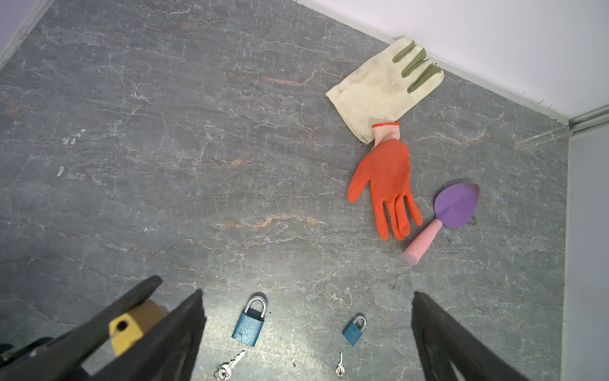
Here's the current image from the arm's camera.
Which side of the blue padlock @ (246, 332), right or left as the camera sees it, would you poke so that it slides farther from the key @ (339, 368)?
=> right
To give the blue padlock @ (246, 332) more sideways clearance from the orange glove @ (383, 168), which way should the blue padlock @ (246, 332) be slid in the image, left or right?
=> left
